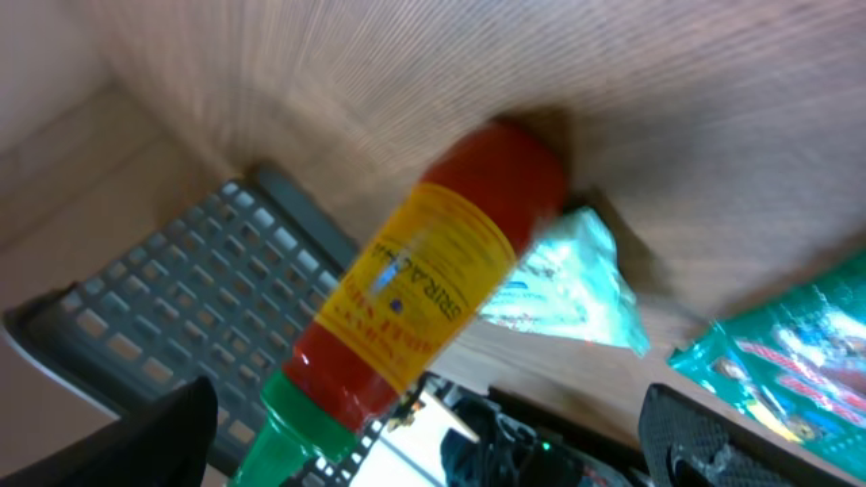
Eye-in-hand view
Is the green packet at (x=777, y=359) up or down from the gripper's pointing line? Down.
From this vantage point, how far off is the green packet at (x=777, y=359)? ~18 cm.
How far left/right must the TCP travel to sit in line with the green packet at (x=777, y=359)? 15 cm to the right.
